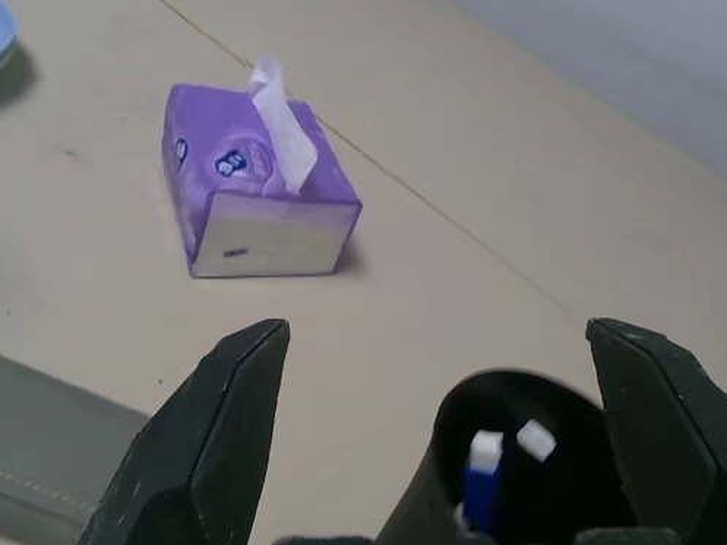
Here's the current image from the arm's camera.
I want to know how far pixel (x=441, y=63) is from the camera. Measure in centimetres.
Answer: 83.4 centimetres
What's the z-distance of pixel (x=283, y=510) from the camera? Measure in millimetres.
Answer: 254 millimetres
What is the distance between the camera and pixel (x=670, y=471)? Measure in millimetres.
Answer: 88 millimetres
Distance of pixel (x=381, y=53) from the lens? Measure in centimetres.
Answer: 76.8 centimetres
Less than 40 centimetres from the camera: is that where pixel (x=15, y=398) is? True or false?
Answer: true
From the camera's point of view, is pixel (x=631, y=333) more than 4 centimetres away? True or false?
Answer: true
